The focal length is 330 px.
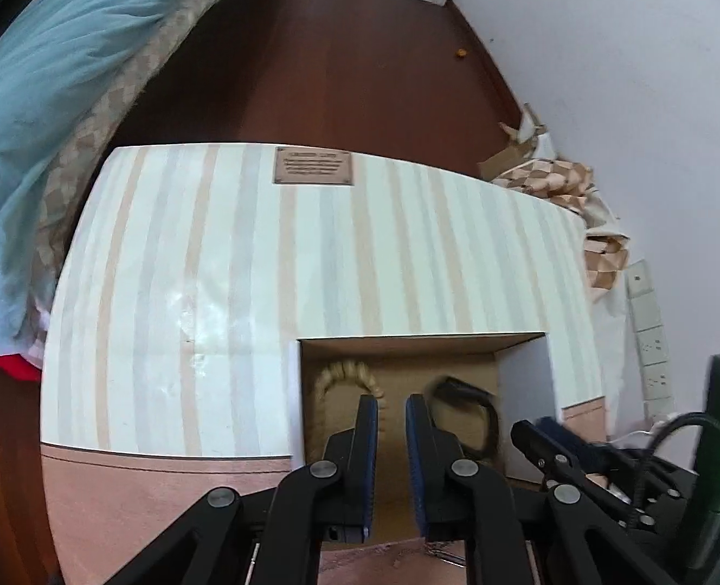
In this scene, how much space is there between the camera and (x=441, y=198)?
32.3 cm

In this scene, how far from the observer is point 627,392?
24.66 inches

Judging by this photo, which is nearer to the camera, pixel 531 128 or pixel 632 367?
pixel 632 367

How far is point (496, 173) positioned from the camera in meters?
0.78

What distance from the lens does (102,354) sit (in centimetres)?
20.8

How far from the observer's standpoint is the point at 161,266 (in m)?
0.24

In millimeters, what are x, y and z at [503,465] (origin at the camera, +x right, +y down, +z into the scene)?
(121, 147, 237)

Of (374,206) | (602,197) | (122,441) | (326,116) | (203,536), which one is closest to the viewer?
(203,536)

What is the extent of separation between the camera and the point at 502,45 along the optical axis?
112.4cm

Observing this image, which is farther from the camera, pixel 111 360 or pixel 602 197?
pixel 602 197

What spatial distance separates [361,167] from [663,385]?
817 millimetres

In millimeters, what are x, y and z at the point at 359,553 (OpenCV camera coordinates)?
(-5, 199, 198)

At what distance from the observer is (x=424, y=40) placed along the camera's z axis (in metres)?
1.27

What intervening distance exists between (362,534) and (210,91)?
1.23 m

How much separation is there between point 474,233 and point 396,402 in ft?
0.60

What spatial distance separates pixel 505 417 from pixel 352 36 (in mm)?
1564

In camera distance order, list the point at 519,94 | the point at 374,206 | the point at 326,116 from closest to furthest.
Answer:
the point at 374,206, the point at 326,116, the point at 519,94

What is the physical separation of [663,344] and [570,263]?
52.8 centimetres

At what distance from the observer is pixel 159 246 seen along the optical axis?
24.8 centimetres

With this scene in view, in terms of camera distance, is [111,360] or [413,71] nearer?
[111,360]

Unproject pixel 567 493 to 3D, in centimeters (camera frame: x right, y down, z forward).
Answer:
(4.8, 4.6, 5.6)

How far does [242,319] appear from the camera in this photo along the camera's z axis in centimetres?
24.4

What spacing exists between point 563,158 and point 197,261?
1.10 meters
